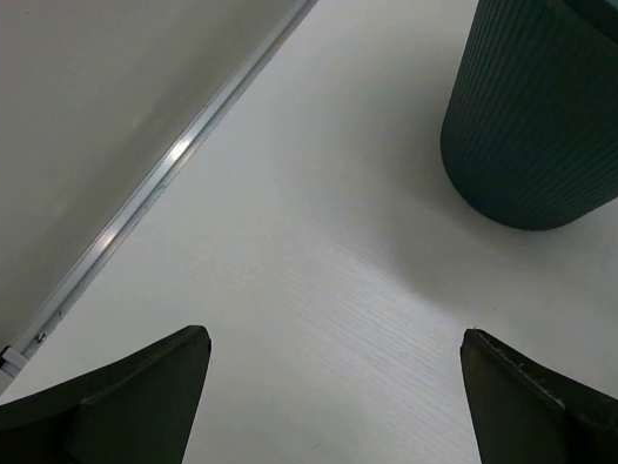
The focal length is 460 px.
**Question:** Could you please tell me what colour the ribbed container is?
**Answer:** Dark green

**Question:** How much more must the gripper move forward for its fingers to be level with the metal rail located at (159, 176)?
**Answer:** 10.0 inches

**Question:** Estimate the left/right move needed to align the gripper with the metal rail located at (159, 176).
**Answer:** Left: 6.6 inches

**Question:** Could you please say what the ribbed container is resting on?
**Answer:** The ribbed container is resting on a pale, flat surface.

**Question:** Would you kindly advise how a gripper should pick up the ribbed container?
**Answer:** Grip it gently but firmly by its side wall or rim and keep it upright while lifting.

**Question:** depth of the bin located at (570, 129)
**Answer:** 10.4 inches

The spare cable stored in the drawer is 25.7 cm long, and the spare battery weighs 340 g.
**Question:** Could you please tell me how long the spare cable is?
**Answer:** 25.7 cm

